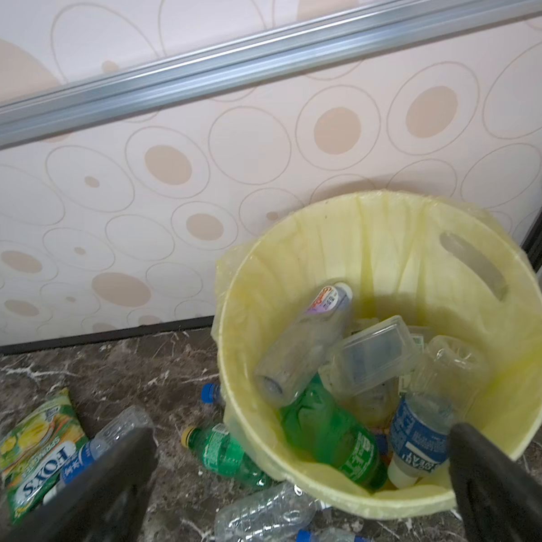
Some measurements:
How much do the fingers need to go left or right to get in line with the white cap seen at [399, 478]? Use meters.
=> Right: 0.111 meters
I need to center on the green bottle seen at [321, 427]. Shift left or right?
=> Right
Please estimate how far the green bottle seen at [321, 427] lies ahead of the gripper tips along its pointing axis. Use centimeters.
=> 14.4 centimeters
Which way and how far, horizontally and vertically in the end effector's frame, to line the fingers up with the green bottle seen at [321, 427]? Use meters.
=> Right: 0.023 meters; down: 0.185 meters
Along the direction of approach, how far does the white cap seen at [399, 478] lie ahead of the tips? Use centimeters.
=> 14.0 centimeters
